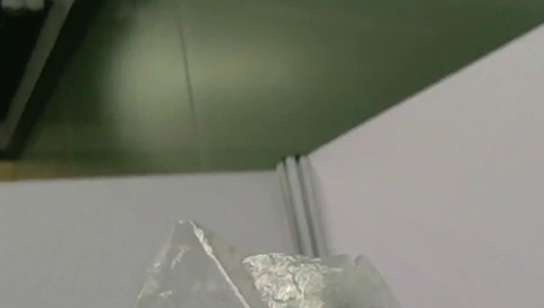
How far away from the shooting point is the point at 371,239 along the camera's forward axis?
30.62 inches

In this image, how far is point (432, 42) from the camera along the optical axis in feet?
3.025

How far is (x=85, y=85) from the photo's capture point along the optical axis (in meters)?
2.280

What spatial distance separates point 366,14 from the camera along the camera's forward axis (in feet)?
3.428

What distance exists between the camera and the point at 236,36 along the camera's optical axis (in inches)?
54.90

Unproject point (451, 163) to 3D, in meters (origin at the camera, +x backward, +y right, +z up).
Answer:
(-0.658, 0.188, -0.010)

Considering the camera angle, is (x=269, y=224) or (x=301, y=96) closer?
(x=269, y=224)

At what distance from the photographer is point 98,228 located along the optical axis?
0.765m

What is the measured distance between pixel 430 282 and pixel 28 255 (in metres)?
0.443

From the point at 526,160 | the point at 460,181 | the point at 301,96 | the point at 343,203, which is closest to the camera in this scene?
the point at 526,160

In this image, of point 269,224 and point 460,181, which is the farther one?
point 269,224

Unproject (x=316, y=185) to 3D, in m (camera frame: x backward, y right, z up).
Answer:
(-0.878, 0.063, -0.045)

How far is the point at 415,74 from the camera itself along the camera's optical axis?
95.5 cm

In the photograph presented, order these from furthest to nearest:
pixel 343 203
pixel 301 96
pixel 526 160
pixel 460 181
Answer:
pixel 301 96 → pixel 343 203 → pixel 460 181 → pixel 526 160

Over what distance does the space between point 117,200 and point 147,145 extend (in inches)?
41.90

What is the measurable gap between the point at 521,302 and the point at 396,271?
0.181 meters

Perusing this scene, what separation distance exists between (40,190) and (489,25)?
23.22 inches

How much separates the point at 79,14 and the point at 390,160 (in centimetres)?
176.8

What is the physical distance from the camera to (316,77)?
1163 mm

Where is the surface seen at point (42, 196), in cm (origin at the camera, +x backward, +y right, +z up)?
(-75.0, -25.6, -5.0)

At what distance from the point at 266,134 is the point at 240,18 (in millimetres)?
258

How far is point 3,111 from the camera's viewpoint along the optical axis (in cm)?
307.7
